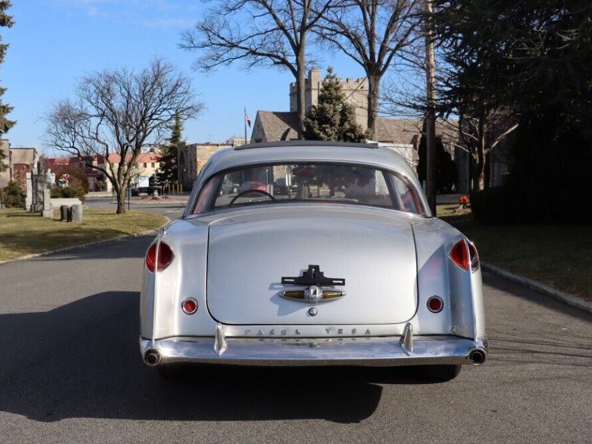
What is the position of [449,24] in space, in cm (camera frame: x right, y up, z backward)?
(317, 409, -1543)

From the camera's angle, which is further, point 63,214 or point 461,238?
point 63,214

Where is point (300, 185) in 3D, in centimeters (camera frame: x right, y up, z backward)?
(3, 29, -596)

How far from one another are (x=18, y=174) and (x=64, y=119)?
2356 centimetres

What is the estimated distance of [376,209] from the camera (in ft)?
17.8

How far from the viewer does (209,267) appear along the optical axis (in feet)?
15.0

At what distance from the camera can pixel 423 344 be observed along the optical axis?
4.39m

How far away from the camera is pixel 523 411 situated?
4785mm

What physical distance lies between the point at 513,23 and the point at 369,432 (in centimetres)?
1167

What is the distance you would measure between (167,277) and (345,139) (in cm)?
4628

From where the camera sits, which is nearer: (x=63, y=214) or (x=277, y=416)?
(x=277, y=416)

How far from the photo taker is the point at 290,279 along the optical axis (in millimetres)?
4461

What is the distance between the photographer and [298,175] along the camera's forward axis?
19.5 ft

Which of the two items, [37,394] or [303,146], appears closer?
[37,394]

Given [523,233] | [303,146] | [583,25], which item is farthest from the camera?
[523,233]

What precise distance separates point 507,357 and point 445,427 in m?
2.01

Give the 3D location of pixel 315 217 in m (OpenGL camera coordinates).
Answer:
(0.12, 0.03, -4.88)

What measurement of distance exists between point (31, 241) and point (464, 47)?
1300 centimetres

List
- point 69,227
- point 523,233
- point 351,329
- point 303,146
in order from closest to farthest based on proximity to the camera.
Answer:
point 351,329
point 303,146
point 523,233
point 69,227

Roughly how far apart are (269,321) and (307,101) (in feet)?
240

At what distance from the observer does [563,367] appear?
5.97m

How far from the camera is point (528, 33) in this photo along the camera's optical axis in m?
13.9

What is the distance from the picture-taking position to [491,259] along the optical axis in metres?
14.1
